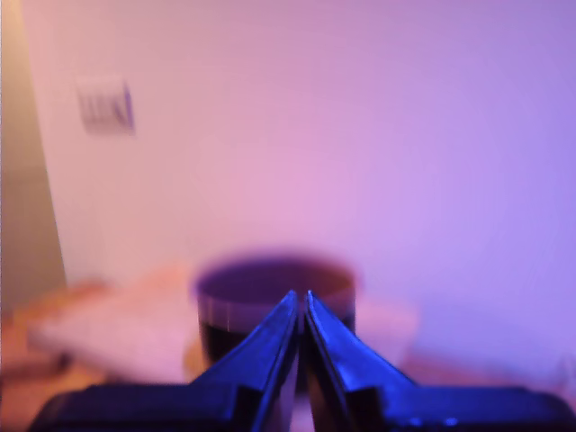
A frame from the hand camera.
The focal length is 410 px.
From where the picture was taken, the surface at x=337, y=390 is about 3.2 inches away.
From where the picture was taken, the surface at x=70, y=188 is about 38.5 inches away.
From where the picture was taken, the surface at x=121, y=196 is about 36.0 inches away.
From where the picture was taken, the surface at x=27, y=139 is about 41.2 inches away.
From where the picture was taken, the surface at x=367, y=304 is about 25.1 inches away.
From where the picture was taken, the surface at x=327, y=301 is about 16.0 inches away.
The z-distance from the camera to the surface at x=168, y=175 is 33.1 inches.
